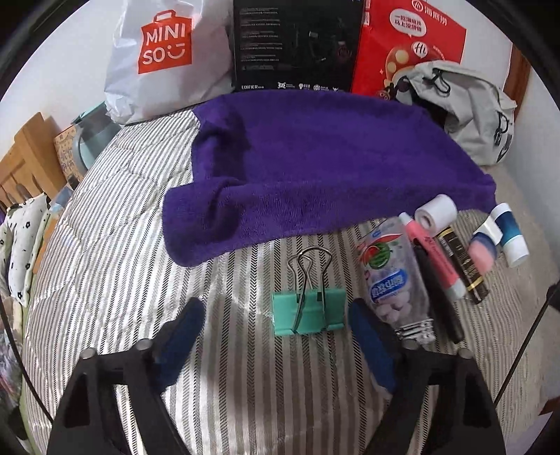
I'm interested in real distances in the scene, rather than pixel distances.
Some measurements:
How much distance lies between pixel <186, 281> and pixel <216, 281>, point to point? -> 2.2 cm
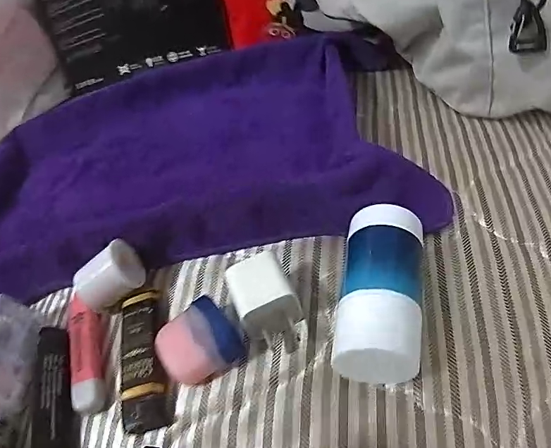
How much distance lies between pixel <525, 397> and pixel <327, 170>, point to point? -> 14.7 cm
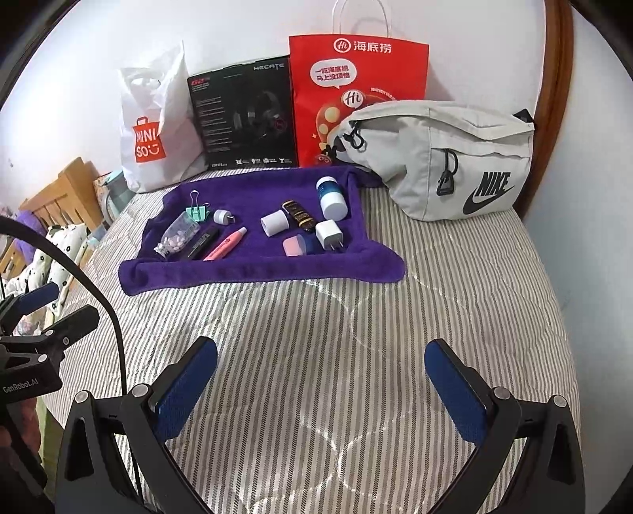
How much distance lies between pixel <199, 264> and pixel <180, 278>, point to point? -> 4.2 cm
